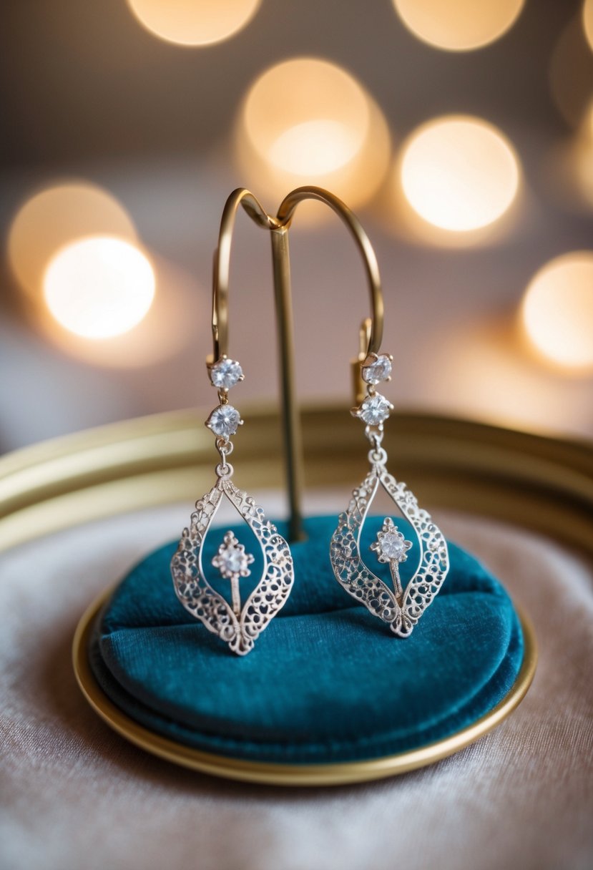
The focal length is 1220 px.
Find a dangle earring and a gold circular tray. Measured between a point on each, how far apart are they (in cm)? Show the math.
Dangle earring: at (209, 504), depth ≈ 16.8 cm
Gold circular tray: at (291, 770), depth ≈ 15.5 cm
Difference across the image ≈ 3.5 cm
Depth difference = 16.8 - 15.5 = 1.3 cm
Distance = √(difference across the image² + depth difference²) = √(3.5² + 1.3²) = 3.7 cm
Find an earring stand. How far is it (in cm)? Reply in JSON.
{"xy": [287, 317], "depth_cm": 18.4}
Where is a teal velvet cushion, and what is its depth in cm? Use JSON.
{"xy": [309, 660], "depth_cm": 16.6}
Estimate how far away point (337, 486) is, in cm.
23.6
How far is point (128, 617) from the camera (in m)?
0.178
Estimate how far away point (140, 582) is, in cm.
18.3
